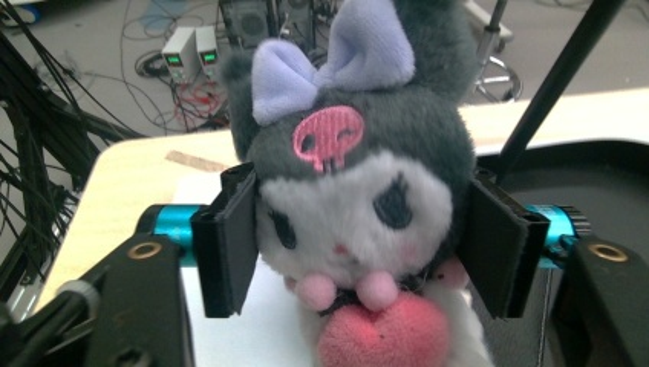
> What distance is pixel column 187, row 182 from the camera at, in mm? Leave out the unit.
273
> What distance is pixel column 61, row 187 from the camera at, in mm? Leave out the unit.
1009
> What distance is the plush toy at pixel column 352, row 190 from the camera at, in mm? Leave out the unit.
85
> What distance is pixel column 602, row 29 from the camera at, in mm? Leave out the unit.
150
